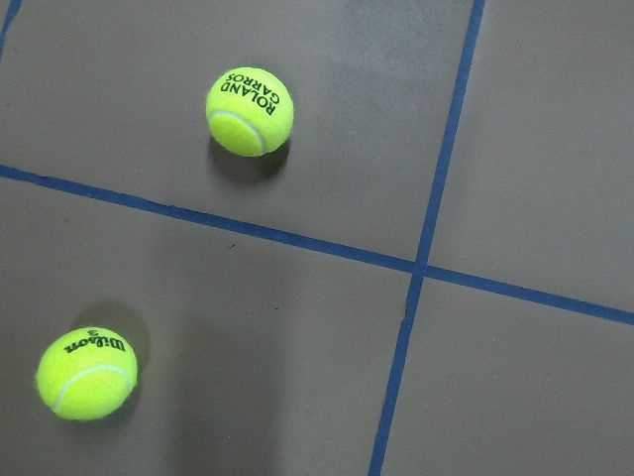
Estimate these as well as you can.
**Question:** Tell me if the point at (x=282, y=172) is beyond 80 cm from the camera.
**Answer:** no

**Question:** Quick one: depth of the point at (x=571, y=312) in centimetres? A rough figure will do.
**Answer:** 38 cm

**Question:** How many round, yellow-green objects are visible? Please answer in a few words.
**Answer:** Two round objects.

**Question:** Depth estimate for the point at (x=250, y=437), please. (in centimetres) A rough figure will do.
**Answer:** 38 cm

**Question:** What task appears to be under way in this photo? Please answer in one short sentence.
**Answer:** No action is clearly under way, though the balls lying on the flat surface may be there to be picked up.

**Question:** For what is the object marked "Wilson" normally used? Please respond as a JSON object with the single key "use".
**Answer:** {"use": "playing tennis"}

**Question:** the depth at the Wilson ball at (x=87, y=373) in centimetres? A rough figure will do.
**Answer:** 32 cm

